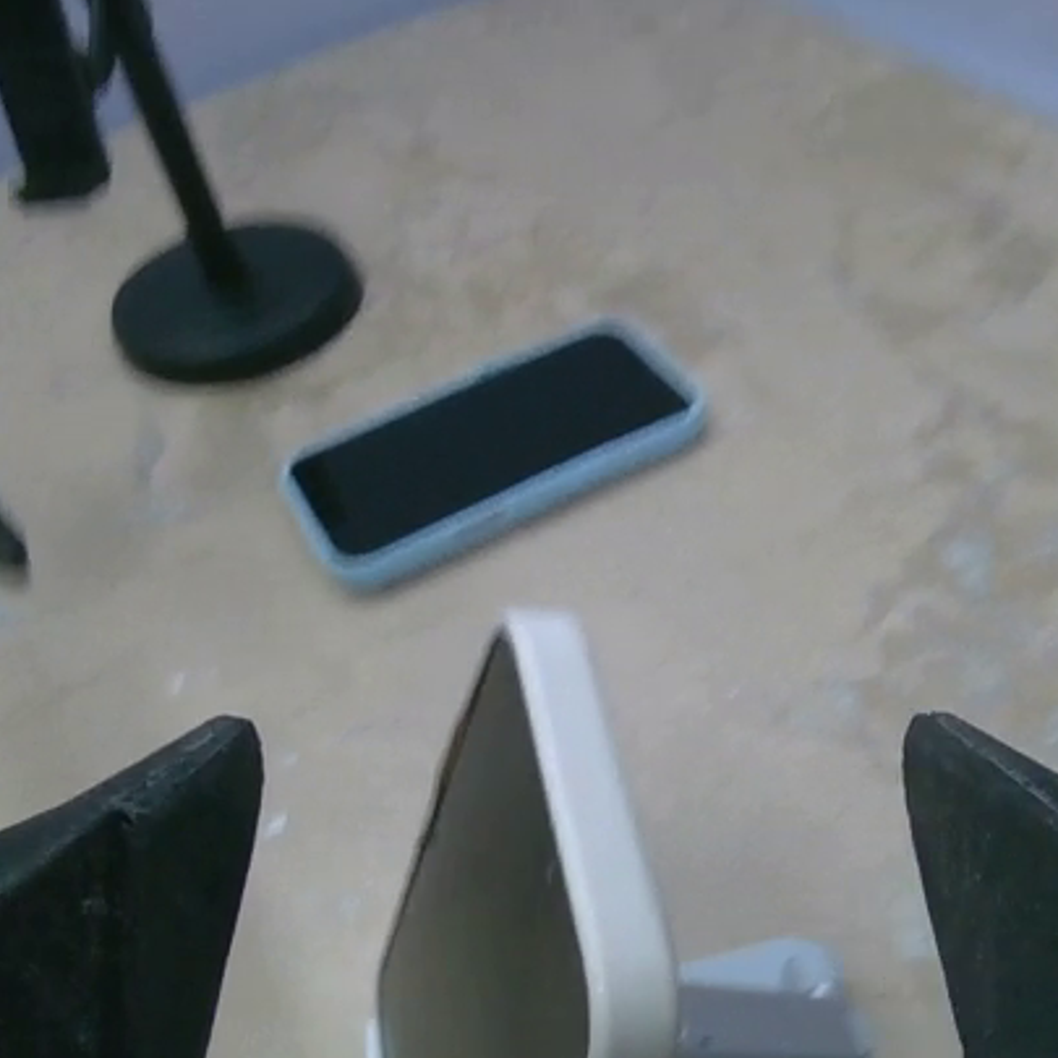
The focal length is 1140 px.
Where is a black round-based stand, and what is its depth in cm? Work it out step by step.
Position in the image: (215, 327)
Edge pixels: (119, 340), (354, 269)
Size in pixels = √((354 - 119)² + (340 - 269)²) = 245 px
True size ≈ 10.5 cm
Distance = focal length × true size / size in pixels = 1140 × 10.5 / 245 = 48.9 cm
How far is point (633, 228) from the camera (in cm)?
52.5
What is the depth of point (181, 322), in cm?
48.6
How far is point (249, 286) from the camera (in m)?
0.497
